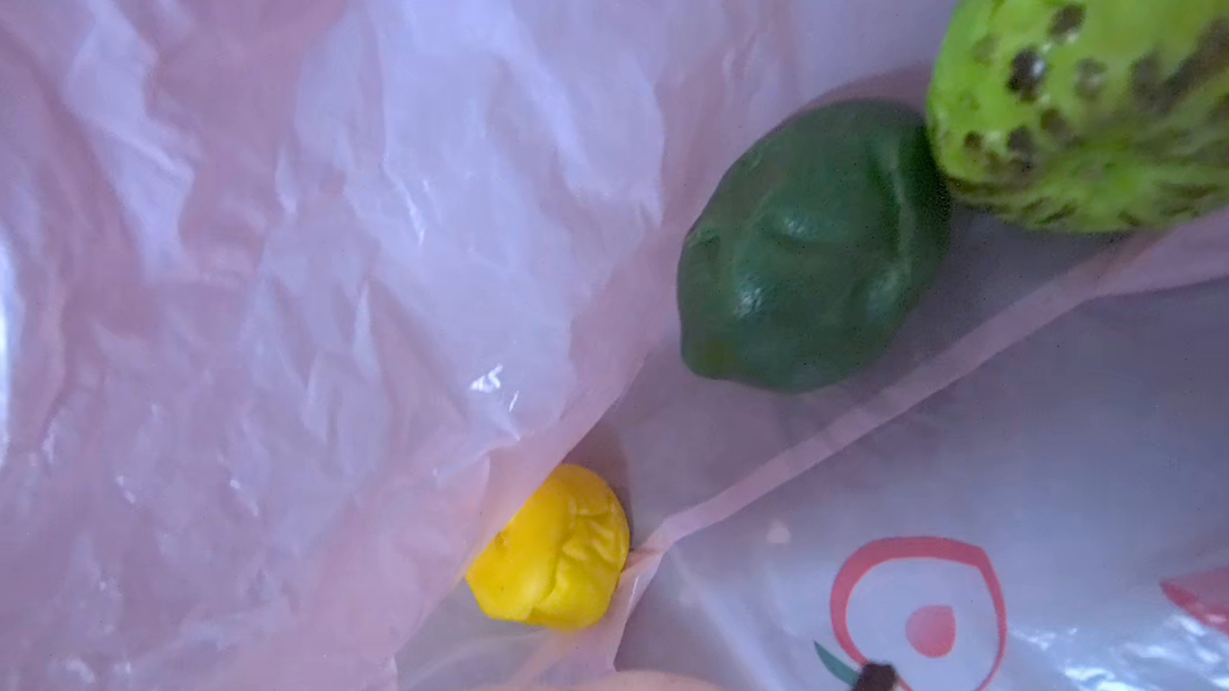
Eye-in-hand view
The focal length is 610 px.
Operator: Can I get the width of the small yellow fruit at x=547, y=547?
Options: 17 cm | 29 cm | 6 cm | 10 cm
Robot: 6 cm
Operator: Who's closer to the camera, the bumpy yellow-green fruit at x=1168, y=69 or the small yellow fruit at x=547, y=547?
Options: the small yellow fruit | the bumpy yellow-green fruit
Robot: the bumpy yellow-green fruit
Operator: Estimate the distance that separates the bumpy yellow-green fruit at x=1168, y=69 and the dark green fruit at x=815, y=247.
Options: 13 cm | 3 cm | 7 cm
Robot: 7 cm
